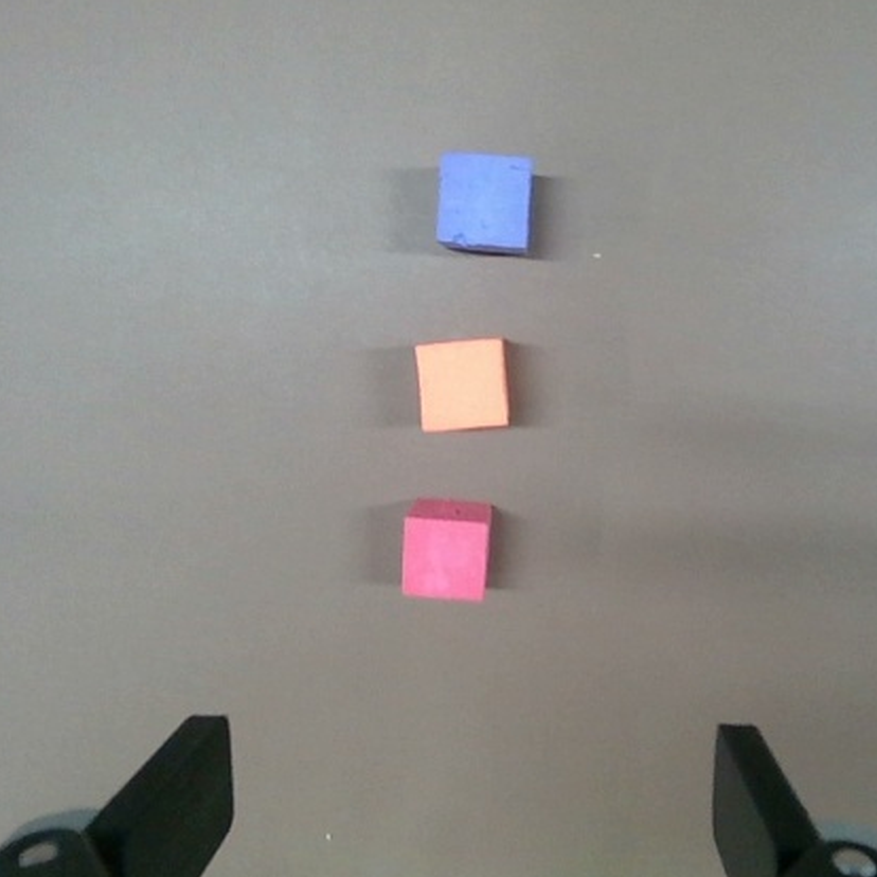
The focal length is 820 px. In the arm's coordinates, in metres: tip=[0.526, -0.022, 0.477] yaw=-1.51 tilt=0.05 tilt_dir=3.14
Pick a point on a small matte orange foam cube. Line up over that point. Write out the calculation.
Small matte orange foam cube: at (464, 388)
Where the gripper would land: (514, 457)
Offset right in the picture ≈ -0.032 m
Offset up in the picture ≈ 0.057 m
Picture right, in the arm's axes = (cos(yaw), sin(yaw)) = (cos(-1.51), sin(-1.51)) = (0.061, -0.998)
Picture up, in the arm's axes = (-sin(yaw), cos(yaw)) = (0.998, 0.061)
Move = offset right × picture right + offset up × picture up = -0.032 × (0.061, -0.998) + 0.057 × (0.998, 0.061) = (0.055, 0.035) m
New position = tip + move = (0.526, -0.022) + (0.055, 0.035) = (0.581, 0.013) m
Distance to move = √(0.055² + 0.035²) = 0.065 m
Already lined up (within 0.02 m)? 0.065 ≥ 0.02, so no
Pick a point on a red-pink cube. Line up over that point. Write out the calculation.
Red-pink cube: at (445, 545)
Where the gripper would land: (514, 457)
Offset right in the picture ≈ -0.050 m
Offset up in the picture ≈ -0.056 m
Picture right, in the arm's axes = (cos(yaw), sin(yaw)) = (cos(-1.51), sin(-1.51)) = (0.061, -0.998)
Picture up, in the arm's axes = (-sin(yaw), cos(yaw)) = (0.998, 0.061)
Move = offset right × picture right + offset up × picture up = -0.050 × (0.061, -0.998) + (-0.056) × (0.998, 0.061) = (-0.059, 0.046) m
New position = tip + move = (0.526, -0.022) + (-0.059, 0.046) = (0.467, 0.024) m
Distance to move = √((-0.059)² + 0.046²) = 0.075 m
Already lined up (within 0.02 m)? 0.075 ≥ 0.02, so no
